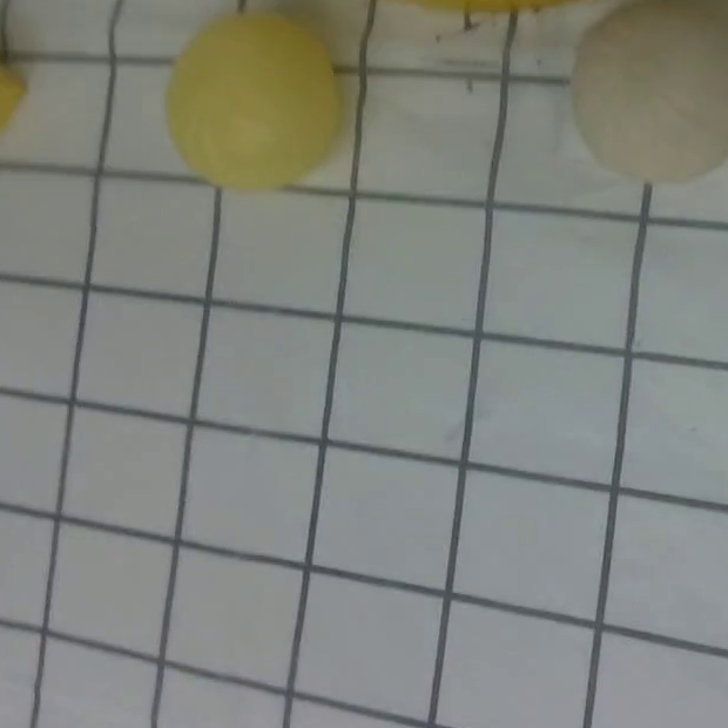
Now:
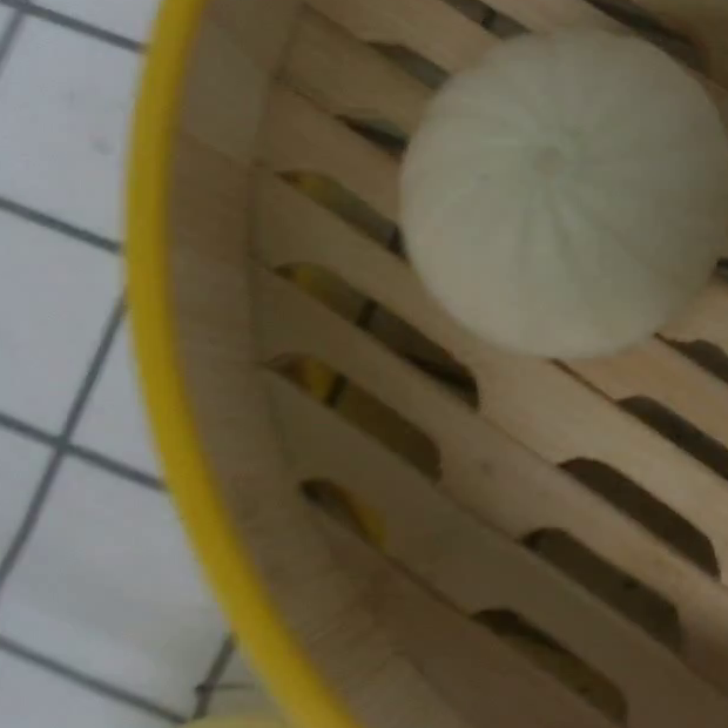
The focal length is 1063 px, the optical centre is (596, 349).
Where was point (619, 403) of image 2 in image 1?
out of view
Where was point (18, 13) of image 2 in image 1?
out of view
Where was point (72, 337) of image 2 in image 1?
out of view
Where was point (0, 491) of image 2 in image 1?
out of view
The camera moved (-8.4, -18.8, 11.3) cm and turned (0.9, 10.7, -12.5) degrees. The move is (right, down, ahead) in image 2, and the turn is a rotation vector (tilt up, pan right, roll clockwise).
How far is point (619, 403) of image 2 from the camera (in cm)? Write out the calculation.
Same point in image 1: out of view, so can't triangulate
Estimated depth ≈ 18.0 cm
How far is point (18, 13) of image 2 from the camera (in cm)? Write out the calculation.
Same point in image 1: out of view, so can't triangulate
Estimated depth ≈ 23.2 cm
